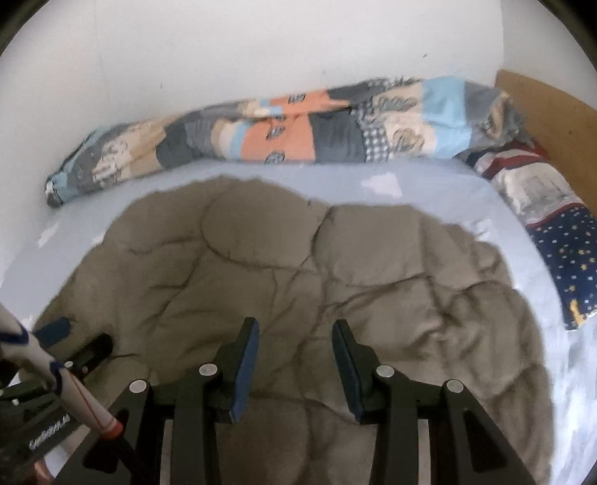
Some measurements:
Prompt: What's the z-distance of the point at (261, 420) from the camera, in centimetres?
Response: approximately 9.3 centimetres

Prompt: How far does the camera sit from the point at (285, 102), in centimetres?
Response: approximately 60.3 centimetres

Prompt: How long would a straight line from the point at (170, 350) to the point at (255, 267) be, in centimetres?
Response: approximately 7.8 centimetres

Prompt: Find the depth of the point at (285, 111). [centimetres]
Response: approximately 57.6 centimetres

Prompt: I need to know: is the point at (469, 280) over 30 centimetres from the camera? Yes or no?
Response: no

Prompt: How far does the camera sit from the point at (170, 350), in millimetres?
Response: approximately 113 millimetres

